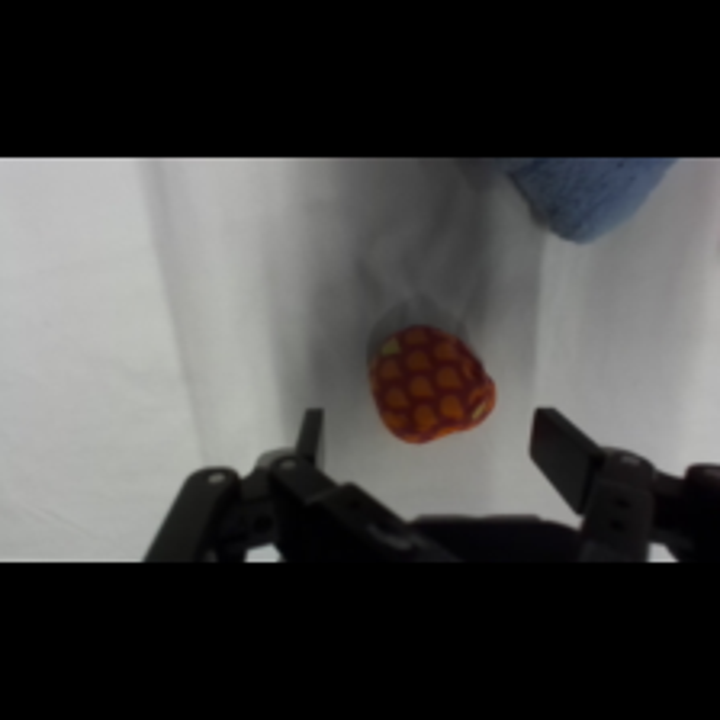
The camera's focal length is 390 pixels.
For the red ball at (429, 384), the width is 6 centimetres.
